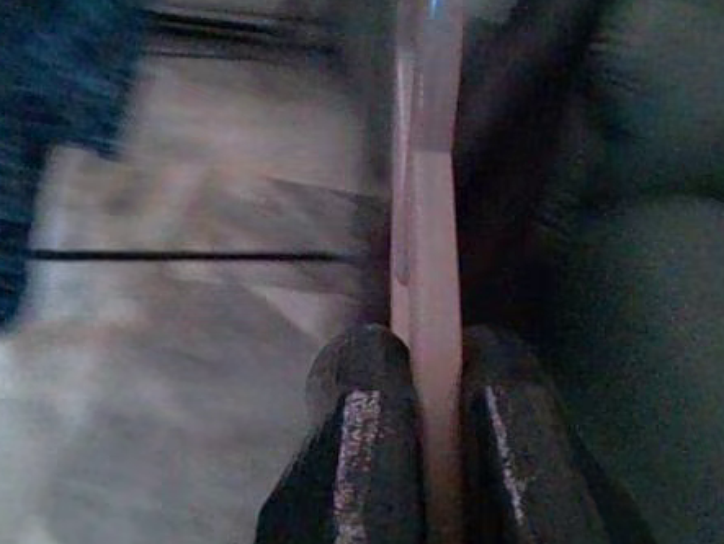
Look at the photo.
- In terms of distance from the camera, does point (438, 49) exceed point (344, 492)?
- Yes
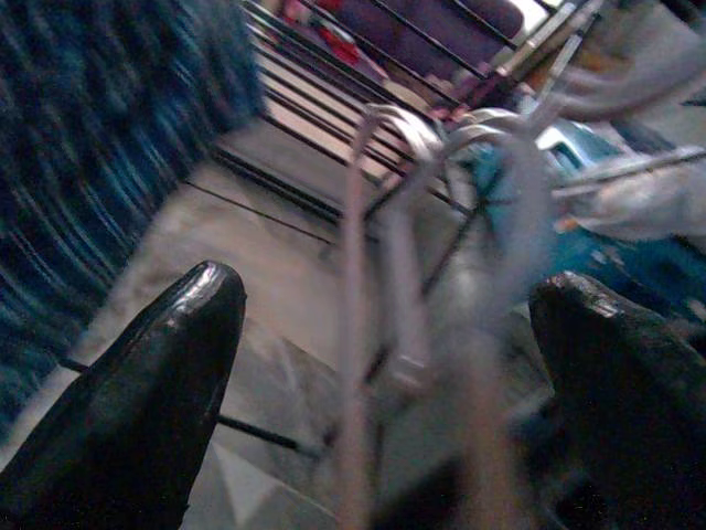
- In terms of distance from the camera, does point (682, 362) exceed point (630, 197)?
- No
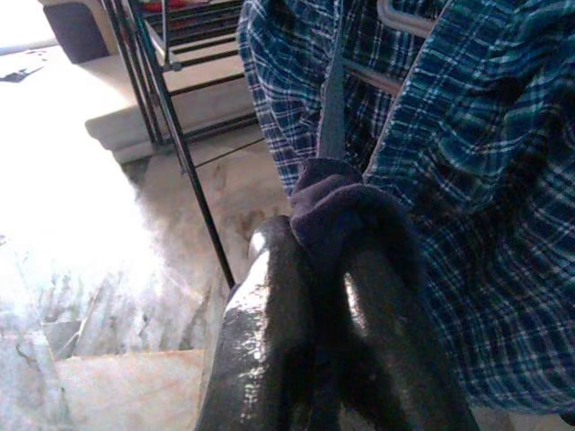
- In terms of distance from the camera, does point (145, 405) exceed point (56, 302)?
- No
